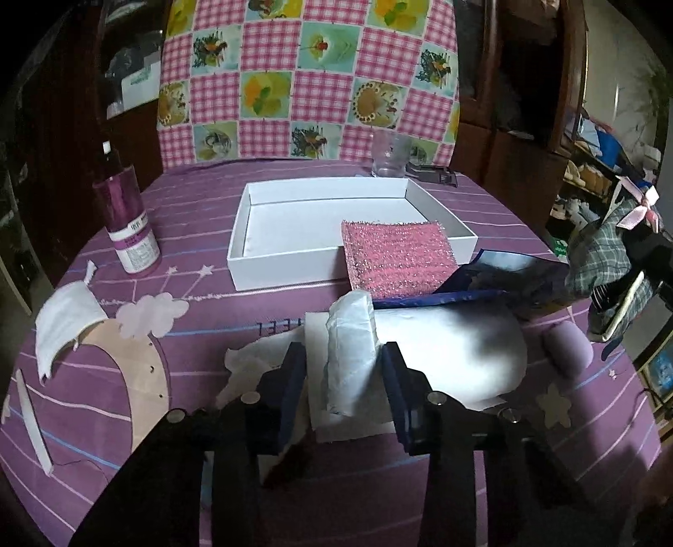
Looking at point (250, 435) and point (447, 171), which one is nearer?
point (250, 435)

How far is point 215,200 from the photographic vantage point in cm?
40.3

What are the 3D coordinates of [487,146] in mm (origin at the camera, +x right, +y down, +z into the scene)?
(413, -384, 572)

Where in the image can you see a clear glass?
(389, 156)

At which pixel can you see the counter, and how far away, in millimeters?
(236,303), 229 millimeters

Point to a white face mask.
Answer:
(63, 324)

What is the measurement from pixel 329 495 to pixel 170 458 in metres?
0.112

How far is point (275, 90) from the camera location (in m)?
0.433

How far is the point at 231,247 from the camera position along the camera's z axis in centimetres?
22.5

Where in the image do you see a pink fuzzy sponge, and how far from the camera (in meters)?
(398, 257), 0.210 meters

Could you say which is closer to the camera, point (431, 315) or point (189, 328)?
point (431, 315)

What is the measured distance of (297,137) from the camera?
534 mm

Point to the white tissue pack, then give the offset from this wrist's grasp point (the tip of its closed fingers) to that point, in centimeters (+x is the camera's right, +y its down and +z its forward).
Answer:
[351, 349], offset (0.5, -0.4, -1.6)

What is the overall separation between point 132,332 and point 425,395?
0.848 ft

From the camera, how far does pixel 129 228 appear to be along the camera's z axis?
0.209 meters

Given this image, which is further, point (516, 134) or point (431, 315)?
point (516, 134)

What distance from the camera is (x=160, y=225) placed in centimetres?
34.0

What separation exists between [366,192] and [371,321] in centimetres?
33.3

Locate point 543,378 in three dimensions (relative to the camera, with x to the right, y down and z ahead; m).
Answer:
(0.186, 0.089, 0.172)

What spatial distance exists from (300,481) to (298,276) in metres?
0.175

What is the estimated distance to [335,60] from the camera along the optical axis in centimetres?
38.5

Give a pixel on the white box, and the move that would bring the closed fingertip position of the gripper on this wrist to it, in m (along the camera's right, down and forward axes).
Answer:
(253, 248), offset (-0.105, -0.074, 0.160)

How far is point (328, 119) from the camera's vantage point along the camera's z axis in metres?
0.500
